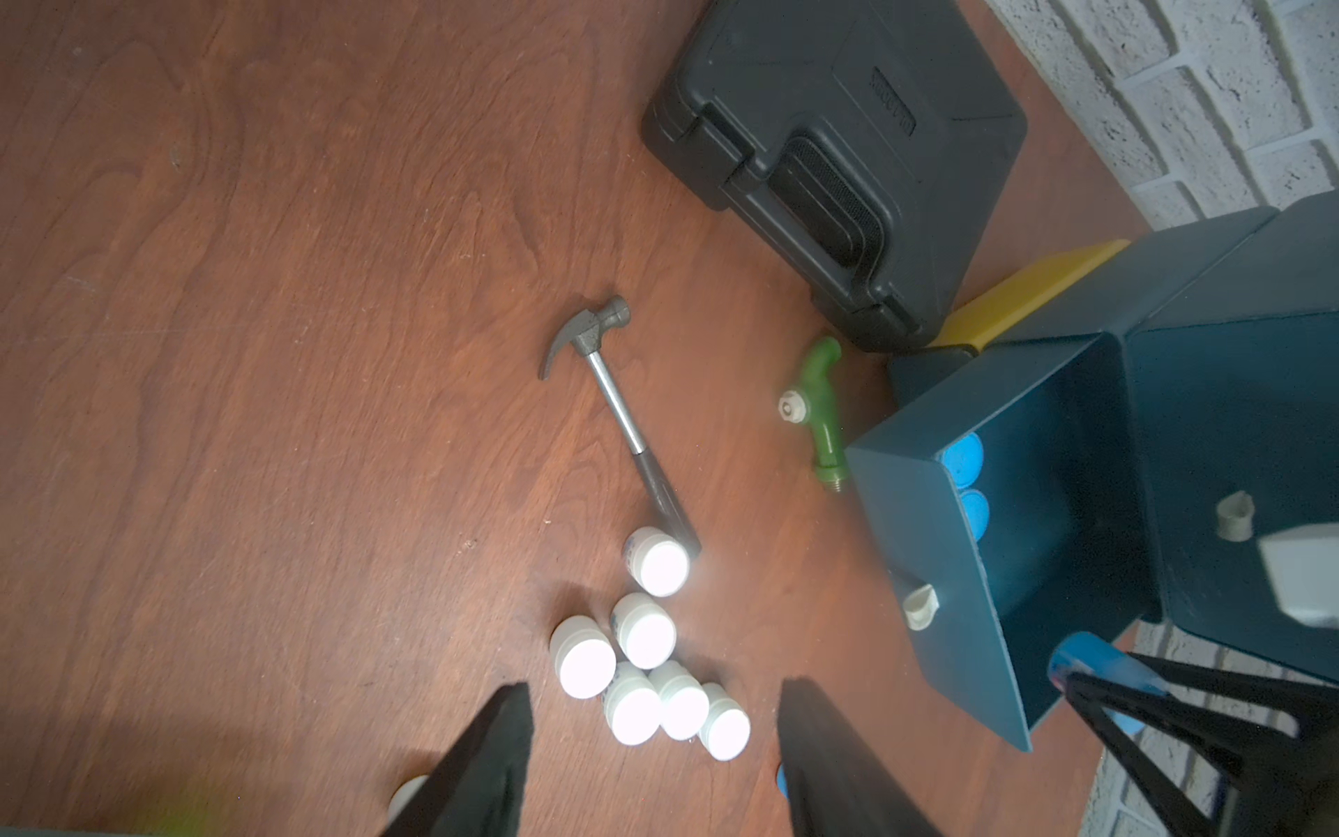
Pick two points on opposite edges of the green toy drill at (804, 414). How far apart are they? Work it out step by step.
Real size ~ 4.2 cm
Edge pixels: (781, 416), (838, 413)
Apparent size = sqrt((838 - 781)**2 + (416 - 413)**2) = 57 px
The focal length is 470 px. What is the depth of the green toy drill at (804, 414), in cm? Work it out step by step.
Depth = focal length * real size / apparent size = 470 * 4.2 / 57 = 34.6 cm
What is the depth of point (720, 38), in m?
0.246
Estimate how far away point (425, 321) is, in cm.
26.1
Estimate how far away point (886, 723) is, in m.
0.421
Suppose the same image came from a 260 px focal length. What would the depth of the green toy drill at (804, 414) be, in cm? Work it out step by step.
Depth = focal length * real size / apparent size = 260 * 4.2 / 57 = 19.2 cm
